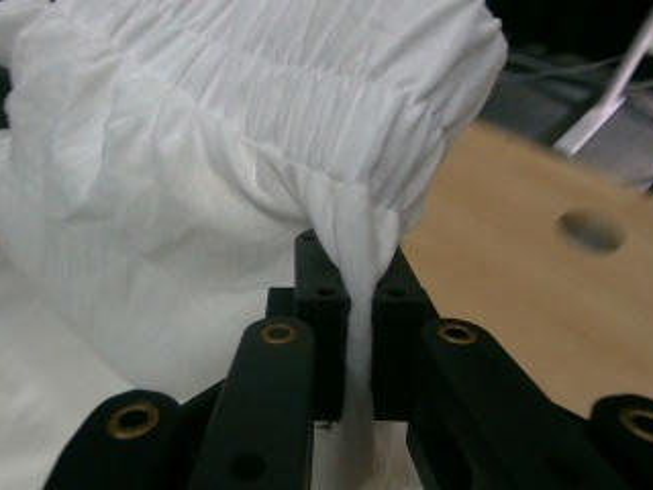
460 mm — is pixel x=462, y=272 closer than that to the camera? Return a boolean. True
Please tell me the depth of pixel x=111, y=248 as seen from the camera. 134 mm.
Please determine how far apart pixel x=309, y=96 and pixel x=309, y=344 are. 64 mm.
pixel x=309, y=96 further than 60 mm from cam
Return a boolean. True
Between pixel x=101, y=115 and pixel x=309, y=344, which is further from where the shot was taken? Pixel x=101, y=115.
Camera-to-pixel x=68, y=211 range? 133 mm.
How far does pixel x=101, y=115 sit from pixel x=429, y=458? 138 mm.
Along the viewing direction, how far away is pixel x=429, y=458? 70 mm.
